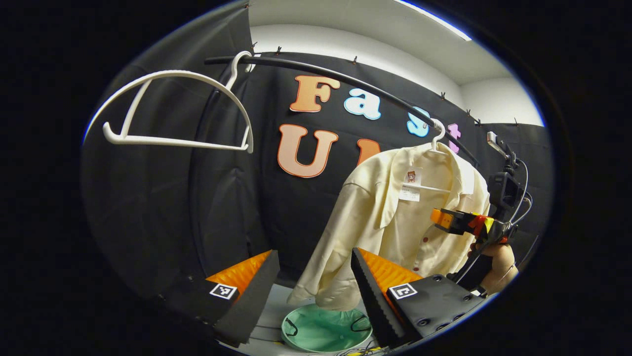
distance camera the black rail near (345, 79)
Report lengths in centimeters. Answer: The camera is 21.4cm from the black rail near (345, 79).
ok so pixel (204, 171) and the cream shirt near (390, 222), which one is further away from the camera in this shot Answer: Pixel (204, 171), it's more distant.
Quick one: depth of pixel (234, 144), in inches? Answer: Roughly 31.2in.
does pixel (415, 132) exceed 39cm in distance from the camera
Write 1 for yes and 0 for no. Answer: 1
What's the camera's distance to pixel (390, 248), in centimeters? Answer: Depth: 34.6cm.
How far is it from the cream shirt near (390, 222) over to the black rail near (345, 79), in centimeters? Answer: Approximately 36.5cm.
